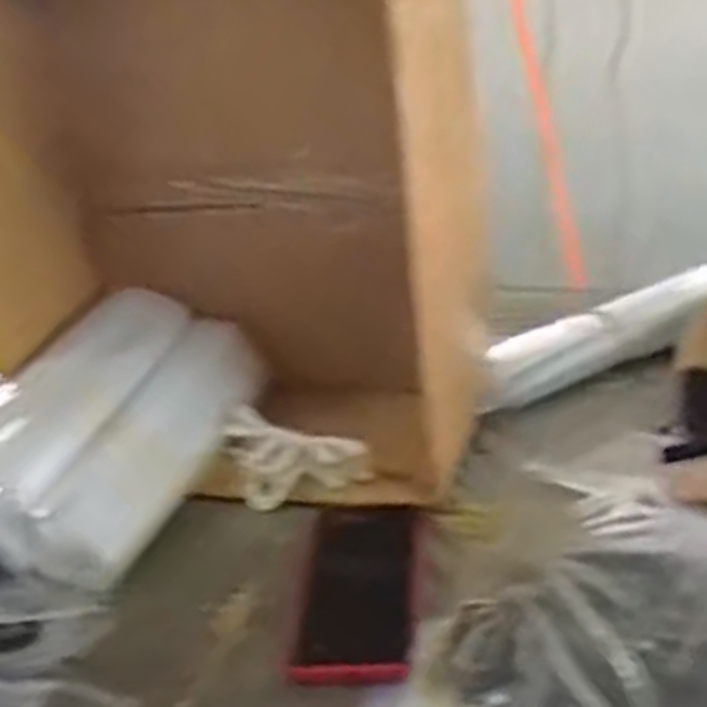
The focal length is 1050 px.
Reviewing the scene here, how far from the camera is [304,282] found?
88.2cm

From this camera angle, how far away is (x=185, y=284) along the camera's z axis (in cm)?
86.5

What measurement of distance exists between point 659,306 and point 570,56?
654 millimetres

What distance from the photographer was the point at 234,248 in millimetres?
869

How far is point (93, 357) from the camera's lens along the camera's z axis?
79.5 cm

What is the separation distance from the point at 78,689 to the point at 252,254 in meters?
0.408

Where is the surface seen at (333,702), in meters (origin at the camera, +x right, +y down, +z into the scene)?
(-0.011, 0.193, 0.582)

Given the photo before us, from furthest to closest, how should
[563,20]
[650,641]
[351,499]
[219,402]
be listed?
[563,20] → [219,402] → [351,499] → [650,641]

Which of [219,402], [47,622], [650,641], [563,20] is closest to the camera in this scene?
[650,641]

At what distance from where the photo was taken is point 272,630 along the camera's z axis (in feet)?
2.113

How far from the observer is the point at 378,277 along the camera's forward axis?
880 mm

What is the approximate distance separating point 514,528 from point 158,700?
0.259 m

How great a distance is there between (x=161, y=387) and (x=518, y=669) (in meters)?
0.393

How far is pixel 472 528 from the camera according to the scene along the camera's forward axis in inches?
28.44

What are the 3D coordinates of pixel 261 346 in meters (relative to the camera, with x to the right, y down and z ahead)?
(-0.079, -0.006, 0.890)

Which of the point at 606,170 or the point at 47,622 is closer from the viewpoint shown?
the point at 47,622

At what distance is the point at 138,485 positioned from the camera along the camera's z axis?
787 millimetres

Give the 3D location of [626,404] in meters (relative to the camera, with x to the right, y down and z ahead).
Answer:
(0.241, 0.045, 0.937)

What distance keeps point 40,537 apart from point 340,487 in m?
0.215

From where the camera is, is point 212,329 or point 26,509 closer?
point 26,509

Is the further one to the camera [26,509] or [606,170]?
[606,170]

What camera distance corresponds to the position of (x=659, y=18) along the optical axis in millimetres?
1466

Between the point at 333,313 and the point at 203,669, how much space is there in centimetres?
35.2
